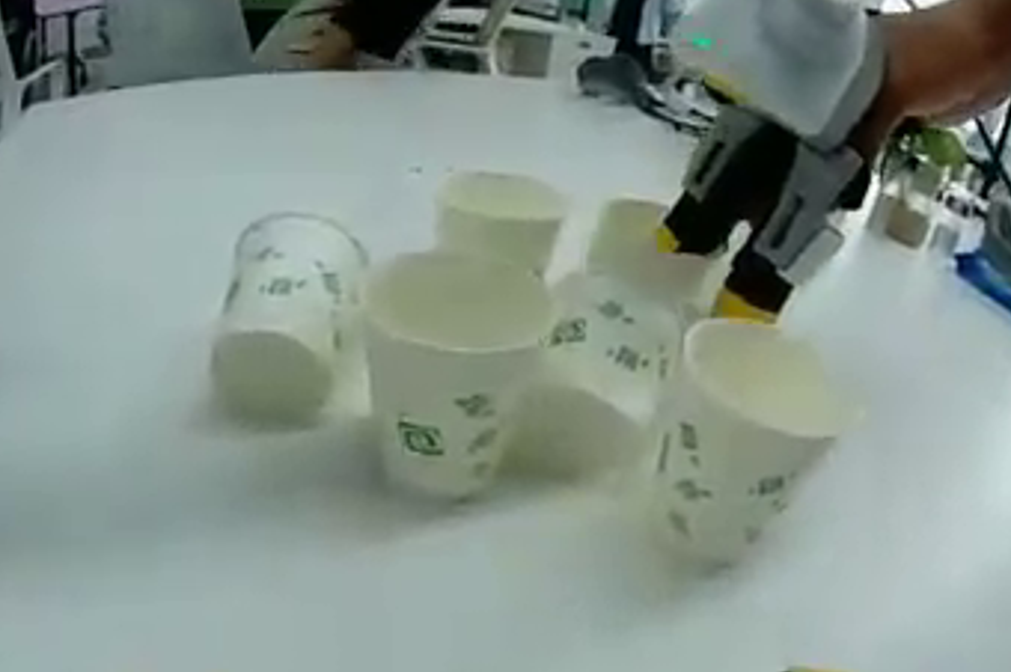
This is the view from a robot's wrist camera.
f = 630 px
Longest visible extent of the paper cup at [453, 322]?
Probably 3.8 inches.

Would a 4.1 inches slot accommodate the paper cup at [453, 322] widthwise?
yes

